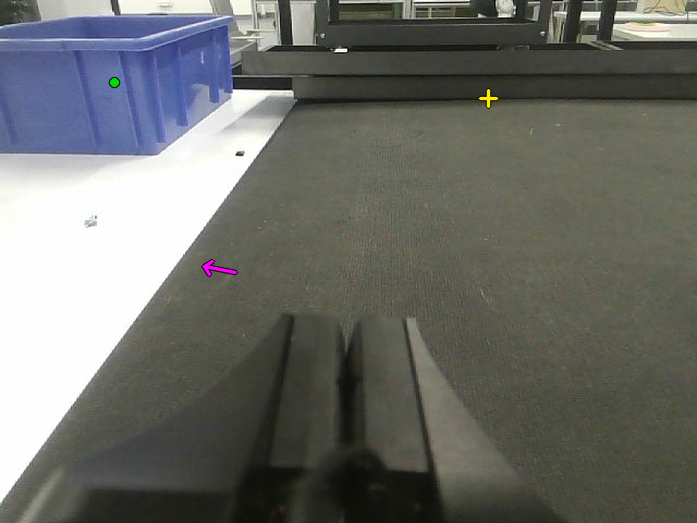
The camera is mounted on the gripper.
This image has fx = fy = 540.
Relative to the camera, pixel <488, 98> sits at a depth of 38.5 in.
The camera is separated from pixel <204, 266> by 17.9 in.
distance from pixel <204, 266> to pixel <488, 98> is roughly 27.9 in
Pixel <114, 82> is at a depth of 29.8 in.
